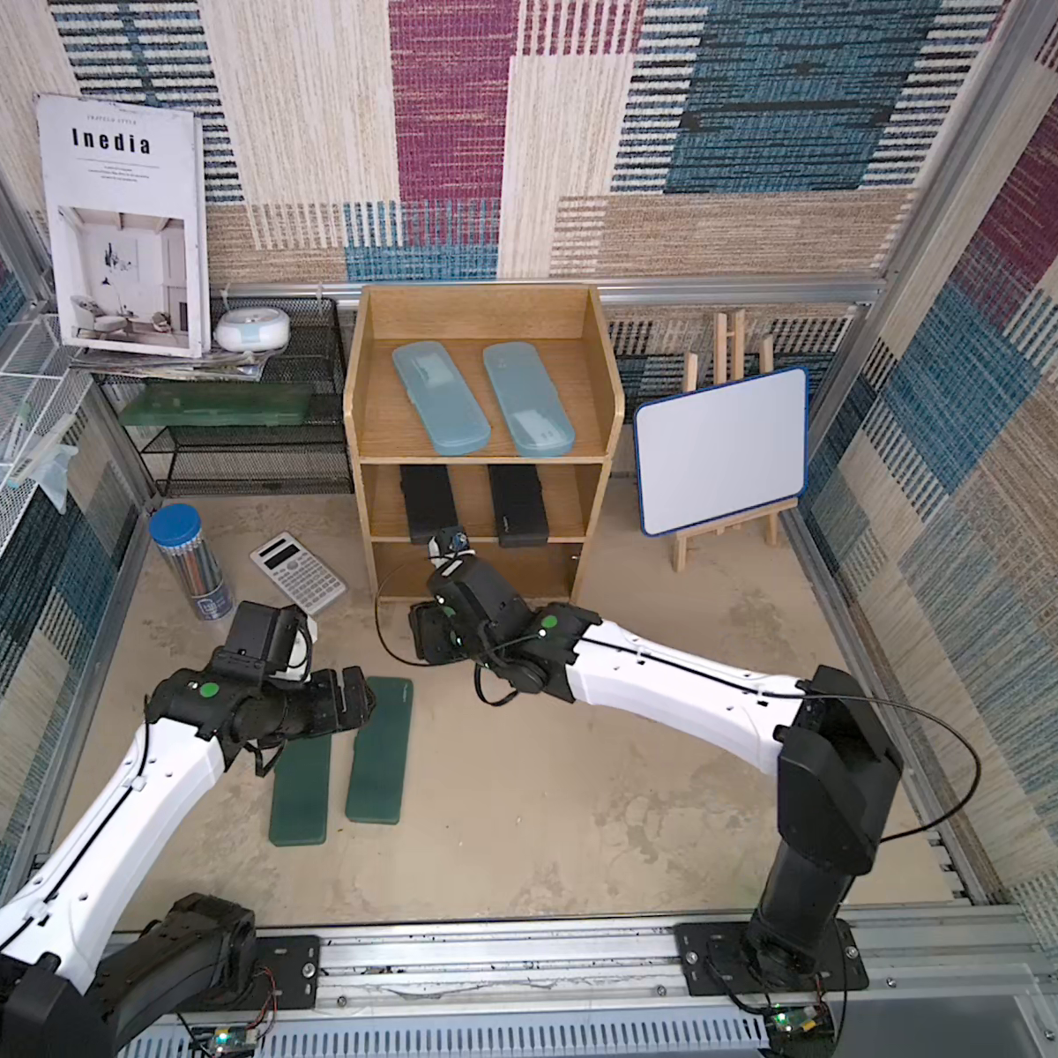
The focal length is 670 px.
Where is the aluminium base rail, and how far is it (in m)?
(945, 984), 0.751 m
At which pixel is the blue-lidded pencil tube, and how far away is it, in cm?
(176, 529), 90.9 cm
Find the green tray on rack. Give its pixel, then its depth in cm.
(158, 402), 100.9 cm
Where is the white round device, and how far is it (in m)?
(245, 328), 0.885 m
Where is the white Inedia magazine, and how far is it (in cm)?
(128, 181), 77.2 cm
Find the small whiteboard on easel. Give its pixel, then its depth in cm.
(705, 456), 100.5 cm
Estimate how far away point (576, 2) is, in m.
0.712
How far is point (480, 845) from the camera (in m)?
0.842
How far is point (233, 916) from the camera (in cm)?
66.8
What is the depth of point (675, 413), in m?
0.983
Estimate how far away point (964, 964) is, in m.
0.755
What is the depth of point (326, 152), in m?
0.818
